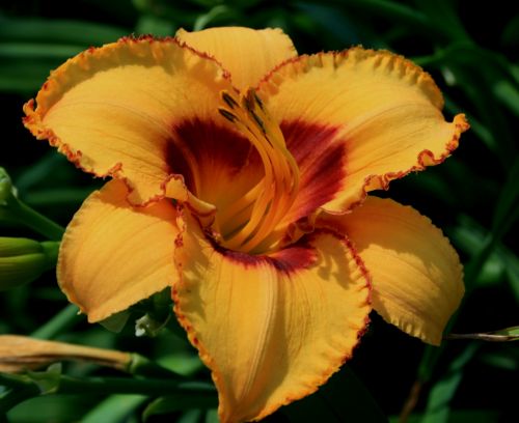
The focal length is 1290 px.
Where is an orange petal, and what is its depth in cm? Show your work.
Pixel: (126, 108)
Edges: (32, 133), (227, 77)
Apparent size = sqrt((227 - 32)^2 + (133 - 77)^2) = 203 px
Real size: about 6.0 cm
Depth = focal length * real size / apparent size = 1290 * 6.0 / 203 = 38.1 cm
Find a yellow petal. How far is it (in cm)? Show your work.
Pixel: (362, 116)
Edges: (261, 83), (454, 147)
Apparent size = sqrt((454 - 261)^2 + (147 - 83)^2) = 203 px
Real size: about 6.3 cm
Depth = focal length * real size / apparent size = 1290 * 6.3 / 203 = 40.0 cm
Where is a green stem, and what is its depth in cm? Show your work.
Pixel: (131, 387)
Edges: (58, 387), (214, 389)
Apparent size = sqrt((214 - 58)^2 + (389 - 387)^2) = 156 px
Real size: about 5.0 cm
Depth = focal length * real size / apparent size = 1290 * 5.0 / 156 = 41.3 cm
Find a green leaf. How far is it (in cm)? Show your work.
Pixel: (180, 403)
Edges: (144, 410), (217, 397)
Apparent size = sqrt((217 - 144)^2 + (410 - 397)^2) = 74 px
Real size: about 2.5 cm
Depth = focal length * real size / apparent size = 1290 * 2.5 / 74 = 43.6 cm
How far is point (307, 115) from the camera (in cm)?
40.5
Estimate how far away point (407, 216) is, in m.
0.387
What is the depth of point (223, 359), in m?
0.340
